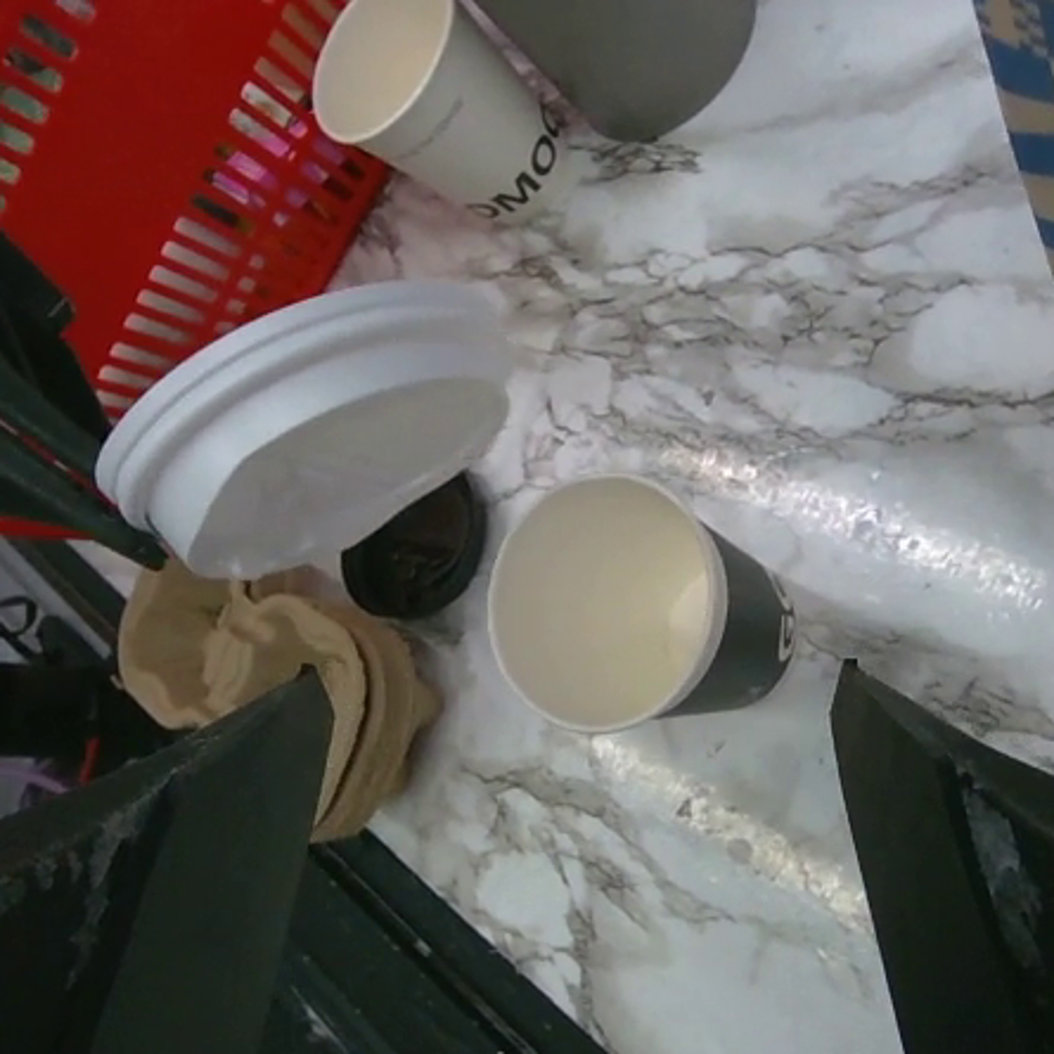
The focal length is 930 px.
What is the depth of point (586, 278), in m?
0.480
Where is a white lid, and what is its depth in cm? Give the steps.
Pixel: (323, 415)
Edge pixels: (128, 520), (501, 334)
Span in the image = √((501 - 128)² + (520 - 334)²) = 417 px
Physical span ≈ 8.2 cm
Distance = focal length × physical span / span in the image = 930 × 8.2 / 417 = 18.3 cm
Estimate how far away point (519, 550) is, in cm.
33.6
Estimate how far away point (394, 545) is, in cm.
50.7
